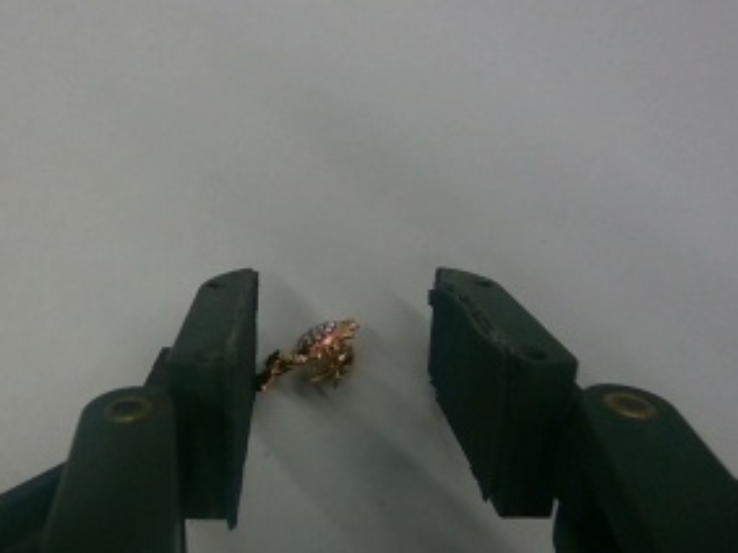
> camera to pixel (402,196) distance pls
124 millimetres
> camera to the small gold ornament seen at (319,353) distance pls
104 millimetres
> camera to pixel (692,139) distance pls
135 millimetres
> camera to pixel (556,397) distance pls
72 millimetres
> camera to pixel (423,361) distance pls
114 millimetres
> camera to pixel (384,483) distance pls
106 millimetres
